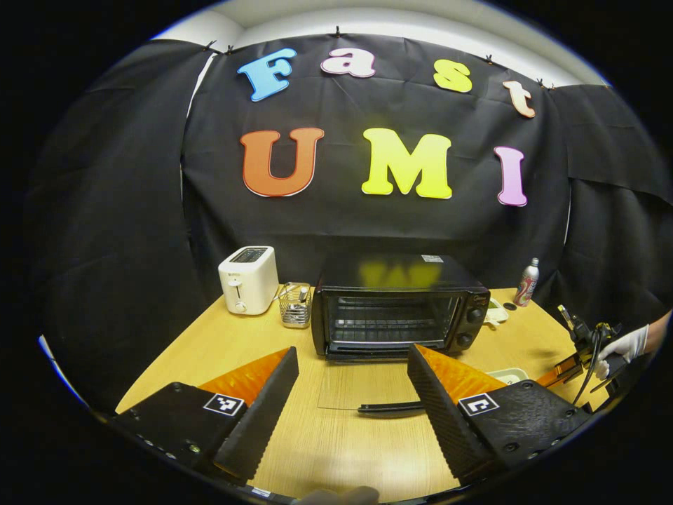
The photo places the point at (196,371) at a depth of 319 mm.
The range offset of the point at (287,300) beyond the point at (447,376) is 432 mm.
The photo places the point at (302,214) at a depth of 741 mm.
